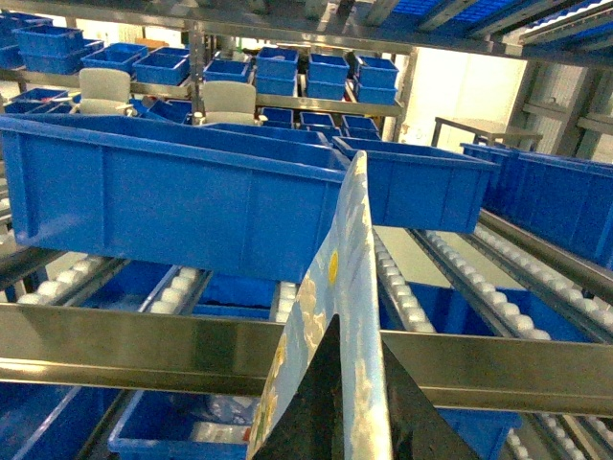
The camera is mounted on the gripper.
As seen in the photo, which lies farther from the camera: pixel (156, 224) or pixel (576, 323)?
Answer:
pixel (576, 323)
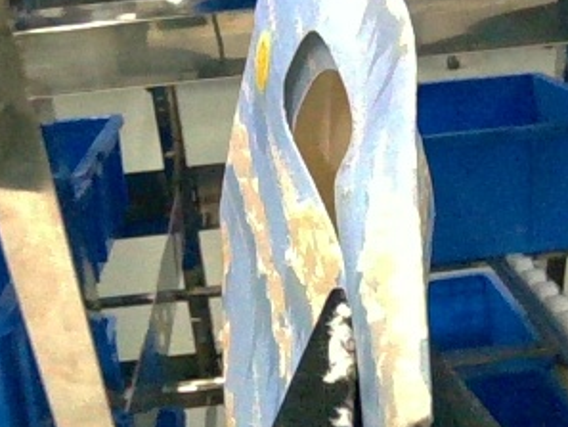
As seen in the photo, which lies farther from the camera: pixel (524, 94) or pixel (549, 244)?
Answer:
pixel (524, 94)
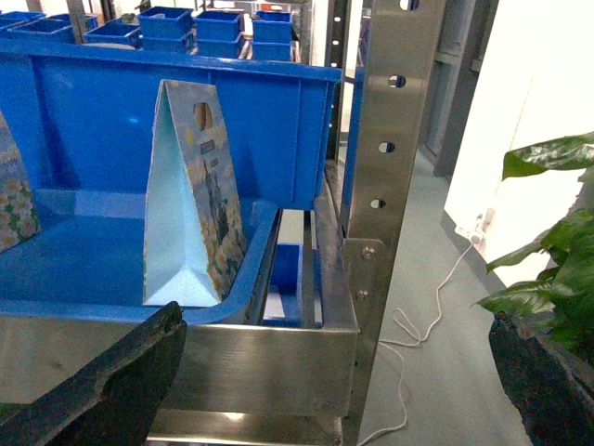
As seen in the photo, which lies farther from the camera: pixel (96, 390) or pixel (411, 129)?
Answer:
pixel (411, 129)
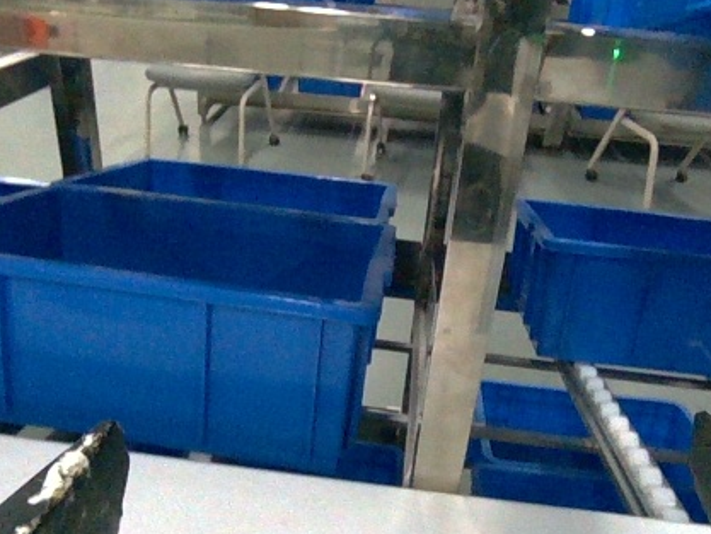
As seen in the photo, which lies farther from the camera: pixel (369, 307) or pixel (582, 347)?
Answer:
pixel (582, 347)
